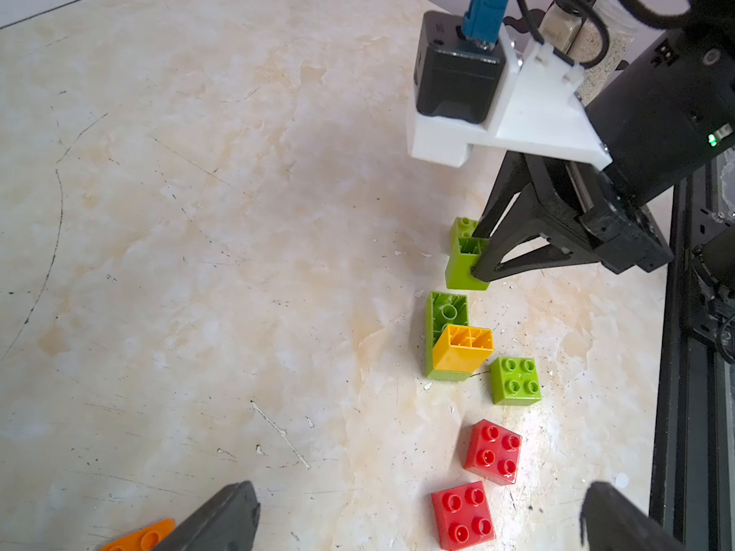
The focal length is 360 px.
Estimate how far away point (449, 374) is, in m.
0.269
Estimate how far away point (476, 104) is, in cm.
14.3
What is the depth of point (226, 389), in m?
0.243
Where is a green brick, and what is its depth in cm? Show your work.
Location: (512, 373)
Opposite edges: (491, 381), (538, 381)
Span in the image = 538 - 491 = 47 px
True span ≈ 3.5 cm
Distance = focal length * true span / span in the image = 360 * 3.5 / 47 = 26.8 cm
